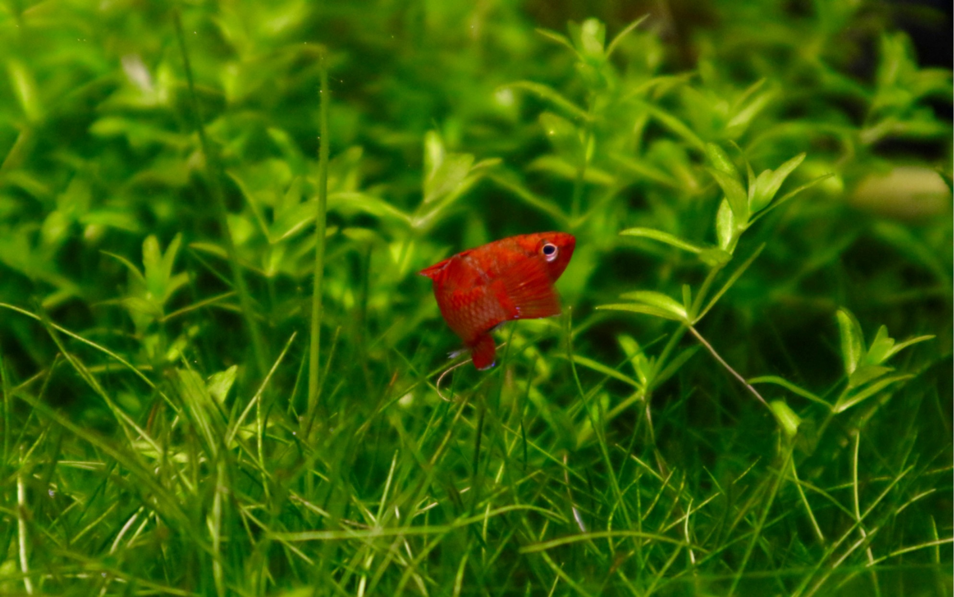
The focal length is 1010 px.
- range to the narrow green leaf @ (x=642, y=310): 0.226 m
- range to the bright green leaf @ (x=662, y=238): 0.229 m
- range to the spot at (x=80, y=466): 0.241 m
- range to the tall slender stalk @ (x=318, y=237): 0.215 m
